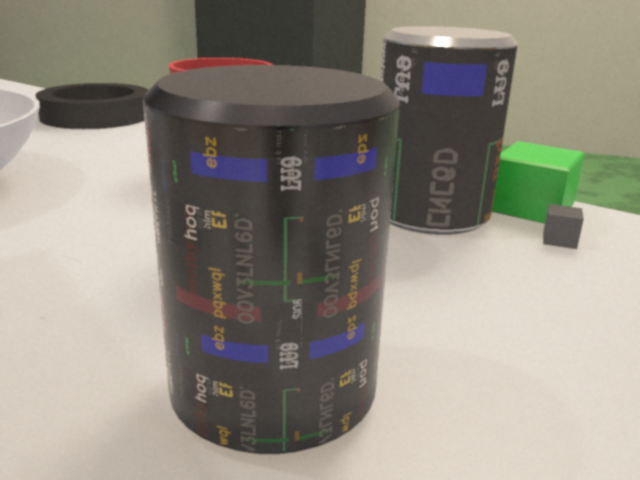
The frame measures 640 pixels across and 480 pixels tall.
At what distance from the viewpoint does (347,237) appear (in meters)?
0.166

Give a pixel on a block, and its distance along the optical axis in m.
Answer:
(536,180), 0.371 m

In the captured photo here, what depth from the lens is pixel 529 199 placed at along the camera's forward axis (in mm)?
377

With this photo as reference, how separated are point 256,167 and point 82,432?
11.3cm

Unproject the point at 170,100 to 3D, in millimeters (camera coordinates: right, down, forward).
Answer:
(-38, -36, 157)

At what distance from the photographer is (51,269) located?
0.303m

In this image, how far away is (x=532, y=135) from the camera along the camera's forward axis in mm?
3032

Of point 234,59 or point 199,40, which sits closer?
point 234,59

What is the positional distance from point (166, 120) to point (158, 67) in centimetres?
352.3

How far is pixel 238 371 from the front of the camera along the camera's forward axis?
176mm

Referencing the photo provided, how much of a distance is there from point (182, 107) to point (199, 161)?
0.014 metres

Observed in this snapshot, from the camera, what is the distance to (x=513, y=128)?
304.3 cm

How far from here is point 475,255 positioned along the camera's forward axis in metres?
0.333

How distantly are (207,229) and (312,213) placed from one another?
0.028 m

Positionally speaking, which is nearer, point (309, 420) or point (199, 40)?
point (309, 420)

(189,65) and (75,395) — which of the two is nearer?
(75,395)

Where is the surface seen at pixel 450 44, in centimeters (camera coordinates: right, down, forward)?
(6.7, -10.0, 31.2)

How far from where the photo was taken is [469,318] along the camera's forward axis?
0.894 ft
